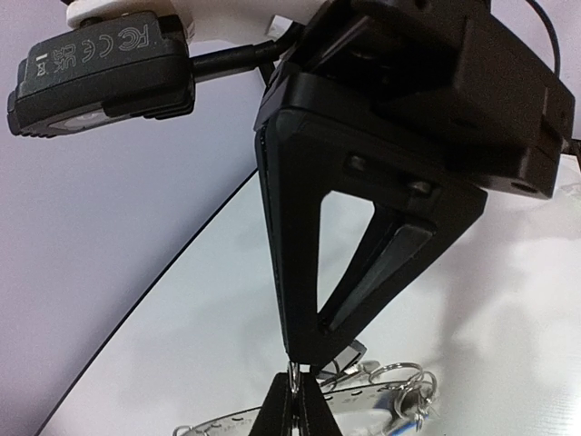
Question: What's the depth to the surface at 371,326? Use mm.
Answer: roughly 355 millimeters

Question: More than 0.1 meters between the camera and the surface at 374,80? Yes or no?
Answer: no

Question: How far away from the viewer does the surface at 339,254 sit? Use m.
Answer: roughly 0.460 meters

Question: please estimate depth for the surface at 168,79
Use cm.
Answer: roughly 6.8 centimeters

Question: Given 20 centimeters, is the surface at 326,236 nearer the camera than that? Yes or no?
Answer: no

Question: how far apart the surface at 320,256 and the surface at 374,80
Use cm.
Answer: roughly 41.7 centimeters

